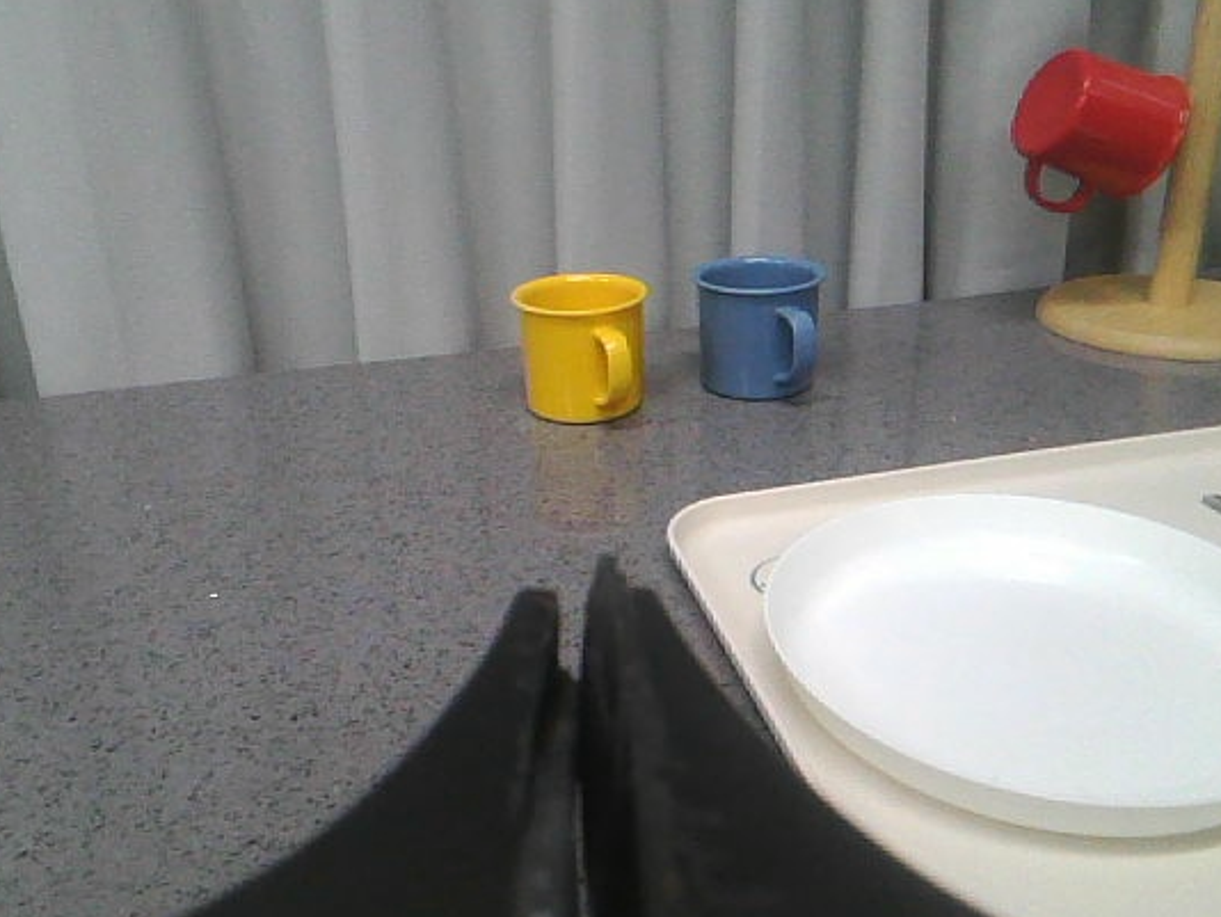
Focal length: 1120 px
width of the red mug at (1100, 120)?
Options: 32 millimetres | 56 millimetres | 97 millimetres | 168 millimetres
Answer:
97 millimetres
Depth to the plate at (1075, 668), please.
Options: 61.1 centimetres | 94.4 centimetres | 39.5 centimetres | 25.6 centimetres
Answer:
39.5 centimetres
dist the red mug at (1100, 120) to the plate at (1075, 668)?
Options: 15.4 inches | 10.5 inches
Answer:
15.4 inches
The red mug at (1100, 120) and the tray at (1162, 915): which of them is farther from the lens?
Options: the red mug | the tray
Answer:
the red mug
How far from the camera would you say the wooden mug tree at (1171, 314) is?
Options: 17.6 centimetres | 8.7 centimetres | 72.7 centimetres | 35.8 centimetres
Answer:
72.7 centimetres
